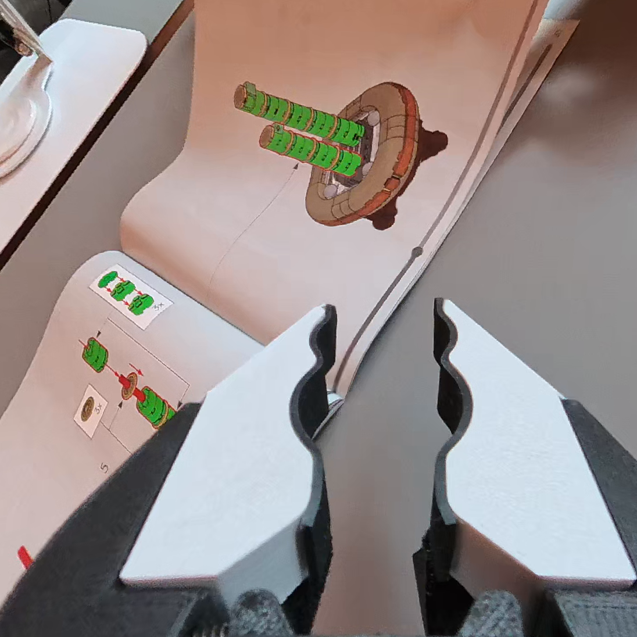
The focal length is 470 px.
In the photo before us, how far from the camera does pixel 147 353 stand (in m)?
0.230

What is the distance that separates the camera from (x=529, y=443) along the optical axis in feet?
0.254

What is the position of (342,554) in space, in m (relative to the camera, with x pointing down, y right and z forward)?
(0.084, 0.010, 0.161)

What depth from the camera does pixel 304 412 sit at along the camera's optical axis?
98 millimetres

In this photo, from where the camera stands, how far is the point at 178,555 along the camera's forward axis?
6.8 centimetres

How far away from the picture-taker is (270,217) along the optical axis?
0.799ft

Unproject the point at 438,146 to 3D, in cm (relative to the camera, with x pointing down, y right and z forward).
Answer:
(-7.6, 5.6, 20.9)

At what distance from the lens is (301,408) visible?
3.80 inches

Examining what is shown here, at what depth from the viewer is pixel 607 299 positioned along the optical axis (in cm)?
14.9

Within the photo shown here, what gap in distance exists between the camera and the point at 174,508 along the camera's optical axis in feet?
0.247

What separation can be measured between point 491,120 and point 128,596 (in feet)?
0.681

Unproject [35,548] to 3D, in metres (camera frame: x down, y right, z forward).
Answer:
(0.108, -0.127, 0.232)

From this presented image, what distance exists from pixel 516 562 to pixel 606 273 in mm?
130

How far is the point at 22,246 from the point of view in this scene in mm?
349
